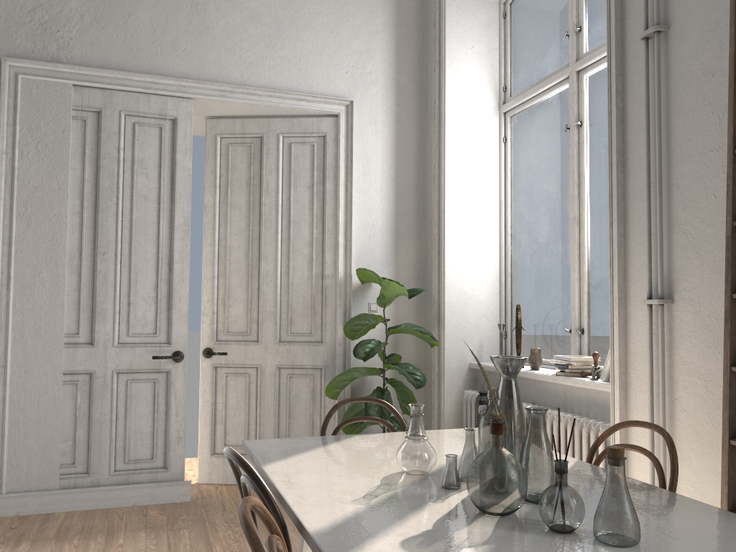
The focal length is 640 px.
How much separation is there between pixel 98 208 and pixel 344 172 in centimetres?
176

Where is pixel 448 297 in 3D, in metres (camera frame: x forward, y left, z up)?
(4.70, -0.59, -0.12)

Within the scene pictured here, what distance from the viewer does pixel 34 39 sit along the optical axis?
4.21 metres

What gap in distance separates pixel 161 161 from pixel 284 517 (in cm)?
255

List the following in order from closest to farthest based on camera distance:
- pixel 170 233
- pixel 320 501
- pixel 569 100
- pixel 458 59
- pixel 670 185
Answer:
pixel 320 501
pixel 670 185
pixel 569 100
pixel 170 233
pixel 458 59

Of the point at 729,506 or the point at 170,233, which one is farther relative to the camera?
the point at 170,233

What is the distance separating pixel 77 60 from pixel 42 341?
190 centimetres

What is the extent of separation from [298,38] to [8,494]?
3710 mm

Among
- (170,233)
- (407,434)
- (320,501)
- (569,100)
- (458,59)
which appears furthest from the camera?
(458,59)

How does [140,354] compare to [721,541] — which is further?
[140,354]

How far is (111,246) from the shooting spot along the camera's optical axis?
4.33m

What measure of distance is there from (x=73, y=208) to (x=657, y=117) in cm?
357

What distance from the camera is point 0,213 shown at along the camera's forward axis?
407cm

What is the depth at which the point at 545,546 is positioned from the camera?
1.42 metres

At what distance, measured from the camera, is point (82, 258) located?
427 cm

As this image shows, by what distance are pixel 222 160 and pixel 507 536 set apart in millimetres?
4066

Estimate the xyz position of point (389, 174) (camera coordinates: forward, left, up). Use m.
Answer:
(4.99, -0.17, 0.84)

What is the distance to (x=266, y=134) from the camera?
4.92 m

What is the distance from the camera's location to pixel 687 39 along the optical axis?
8.53 feet

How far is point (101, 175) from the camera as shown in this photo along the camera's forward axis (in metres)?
4.33

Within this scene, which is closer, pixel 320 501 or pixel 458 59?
pixel 320 501

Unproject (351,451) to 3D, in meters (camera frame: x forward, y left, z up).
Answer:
(2.38, 0.06, -0.63)

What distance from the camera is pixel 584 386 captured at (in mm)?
3470
